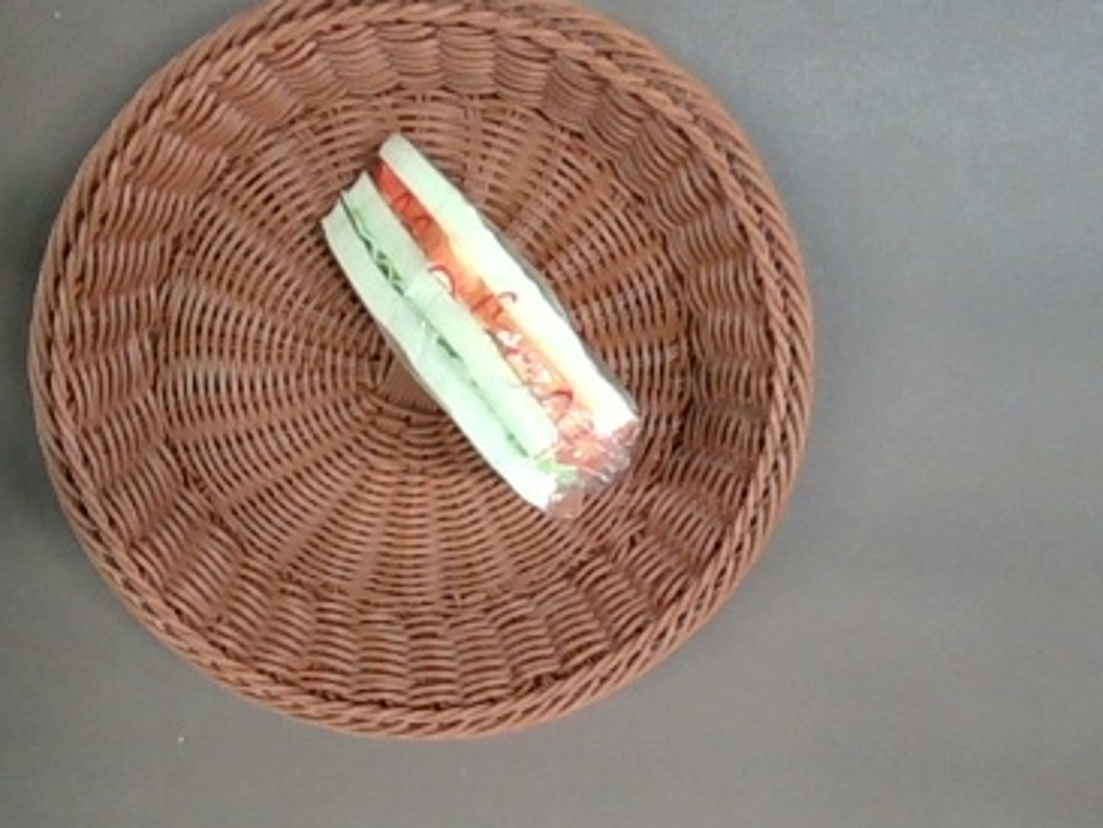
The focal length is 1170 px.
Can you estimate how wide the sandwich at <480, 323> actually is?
51 millimetres

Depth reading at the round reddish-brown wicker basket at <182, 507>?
494 millimetres

